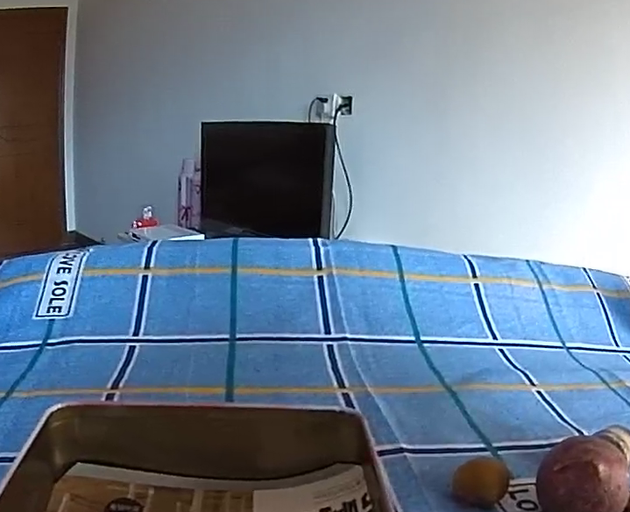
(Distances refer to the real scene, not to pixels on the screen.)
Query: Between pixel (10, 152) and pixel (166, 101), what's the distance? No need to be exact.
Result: 6 feet
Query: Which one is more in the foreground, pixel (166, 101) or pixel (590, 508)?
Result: pixel (590, 508)
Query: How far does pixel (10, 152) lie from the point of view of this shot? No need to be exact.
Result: 12 feet
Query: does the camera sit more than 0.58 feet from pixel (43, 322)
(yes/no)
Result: yes
